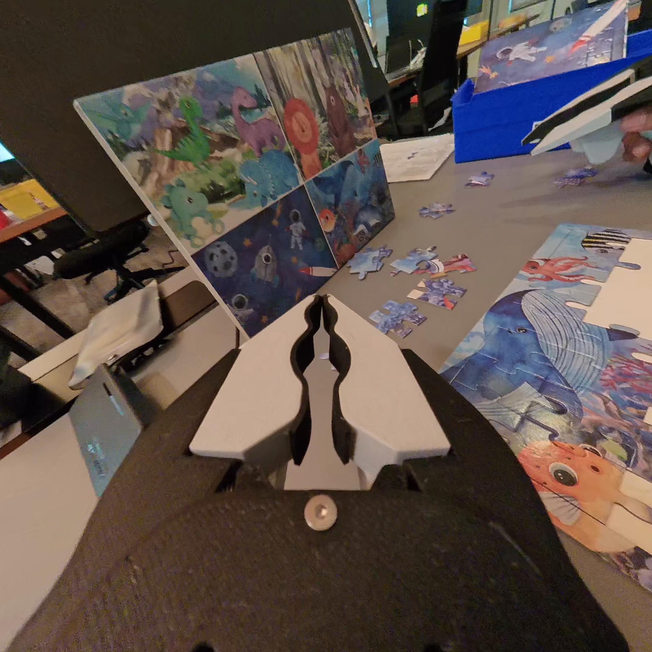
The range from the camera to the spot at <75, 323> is 81.5 inches.
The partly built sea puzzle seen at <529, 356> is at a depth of 8.1 inches.
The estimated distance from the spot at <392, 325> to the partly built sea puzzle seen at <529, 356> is 4.3 inches.
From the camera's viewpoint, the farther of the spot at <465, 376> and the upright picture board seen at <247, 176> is the upright picture board seen at <247, 176>.
